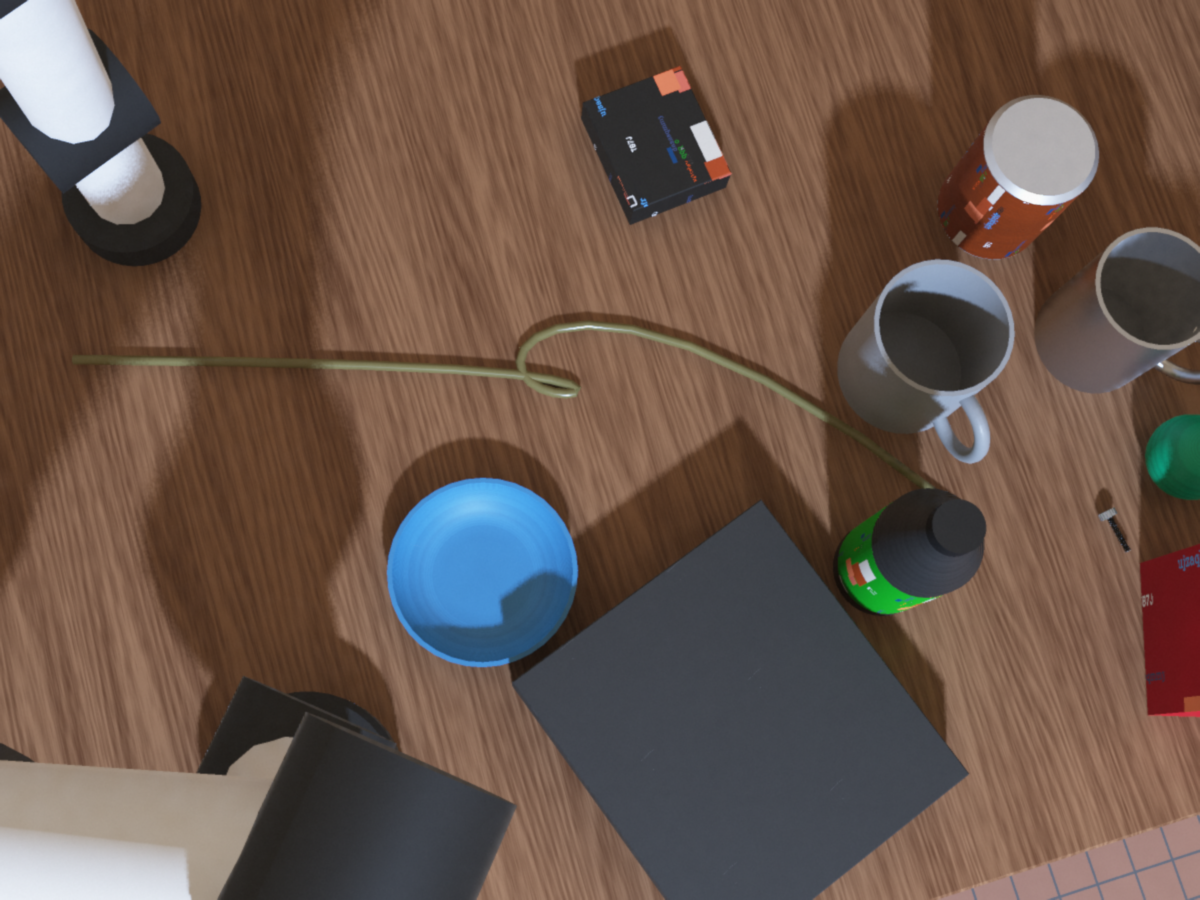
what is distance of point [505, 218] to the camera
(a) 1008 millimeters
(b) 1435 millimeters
a
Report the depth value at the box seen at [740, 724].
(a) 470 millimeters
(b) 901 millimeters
b
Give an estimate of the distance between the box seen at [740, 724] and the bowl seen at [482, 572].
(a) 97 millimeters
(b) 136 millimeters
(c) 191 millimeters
c
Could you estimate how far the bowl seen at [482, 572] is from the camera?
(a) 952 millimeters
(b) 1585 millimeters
a
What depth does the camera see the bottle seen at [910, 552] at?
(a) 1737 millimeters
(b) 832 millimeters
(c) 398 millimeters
b
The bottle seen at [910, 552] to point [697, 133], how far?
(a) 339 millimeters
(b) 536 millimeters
a
